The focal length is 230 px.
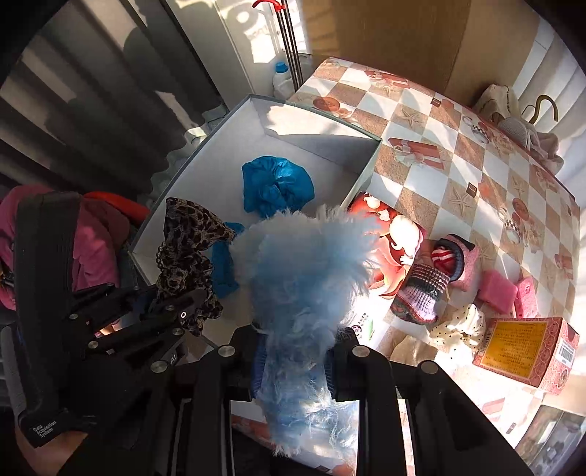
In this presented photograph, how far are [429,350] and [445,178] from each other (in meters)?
0.263

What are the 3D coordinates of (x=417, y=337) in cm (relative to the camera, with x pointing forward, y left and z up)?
(25.6, -16.4, -11.6)

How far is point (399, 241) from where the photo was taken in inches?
8.82

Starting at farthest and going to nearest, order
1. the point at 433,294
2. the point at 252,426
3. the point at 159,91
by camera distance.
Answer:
the point at 159,91 > the point at 252,426 > the point at 433,294

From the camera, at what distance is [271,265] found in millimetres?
103

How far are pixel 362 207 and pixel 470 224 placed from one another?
0.202 metres

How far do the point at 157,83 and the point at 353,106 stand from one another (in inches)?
36.84

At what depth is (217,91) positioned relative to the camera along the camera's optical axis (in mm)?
958

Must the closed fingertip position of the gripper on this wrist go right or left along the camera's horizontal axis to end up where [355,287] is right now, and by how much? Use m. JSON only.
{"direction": "right", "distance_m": 0.026}

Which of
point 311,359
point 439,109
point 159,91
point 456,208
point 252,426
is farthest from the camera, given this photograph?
point 159,91

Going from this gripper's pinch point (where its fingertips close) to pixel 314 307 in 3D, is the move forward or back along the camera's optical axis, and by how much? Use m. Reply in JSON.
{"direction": "back", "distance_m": 0.035}

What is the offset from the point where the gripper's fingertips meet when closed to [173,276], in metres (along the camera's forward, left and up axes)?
(0.026, 0.094, 0.016)

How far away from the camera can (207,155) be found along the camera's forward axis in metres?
0.280

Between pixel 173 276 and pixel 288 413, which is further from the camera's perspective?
pixel 173 276

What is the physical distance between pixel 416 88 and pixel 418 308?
1.439 feet

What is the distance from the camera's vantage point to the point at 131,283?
478 mm

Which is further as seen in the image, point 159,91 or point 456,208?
point 159,91

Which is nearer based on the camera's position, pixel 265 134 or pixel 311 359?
pixel 311 359

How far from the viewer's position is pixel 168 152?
3.241 feet

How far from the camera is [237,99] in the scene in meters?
0.959

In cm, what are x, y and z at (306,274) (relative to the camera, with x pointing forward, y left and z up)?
(9.8, -0.5, -1.1)

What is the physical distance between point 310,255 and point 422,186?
11.48 inches

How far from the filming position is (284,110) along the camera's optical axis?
271 millimetres

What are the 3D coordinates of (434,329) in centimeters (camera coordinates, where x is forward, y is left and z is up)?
(24.1, -18.2, -10.3)

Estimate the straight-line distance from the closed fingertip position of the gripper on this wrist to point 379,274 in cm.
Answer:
12.5

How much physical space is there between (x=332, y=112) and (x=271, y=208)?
0.745 ft

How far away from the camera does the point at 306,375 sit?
0.091 meters
